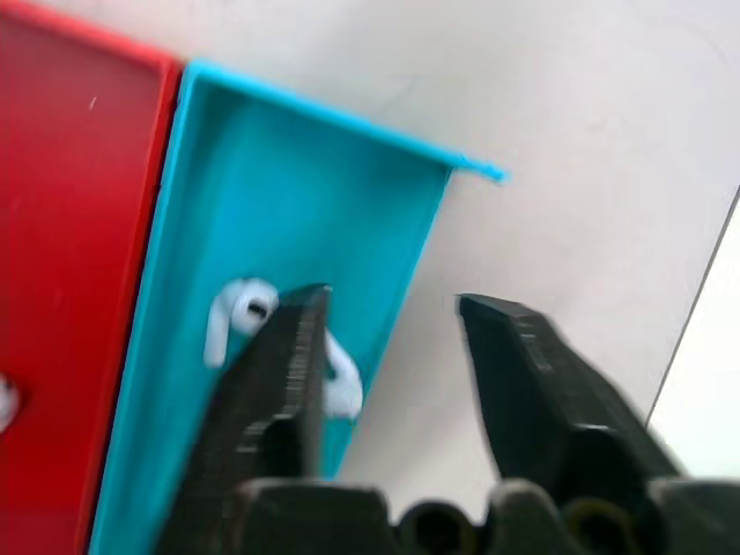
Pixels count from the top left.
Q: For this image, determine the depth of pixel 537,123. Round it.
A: 5 in
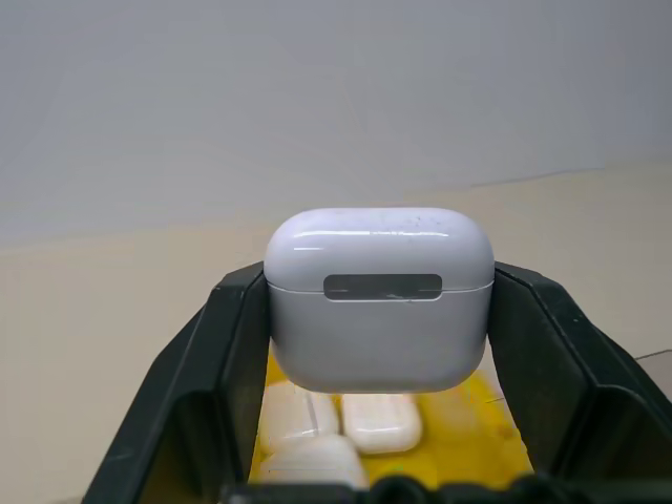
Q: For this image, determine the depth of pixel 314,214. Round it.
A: 4 in
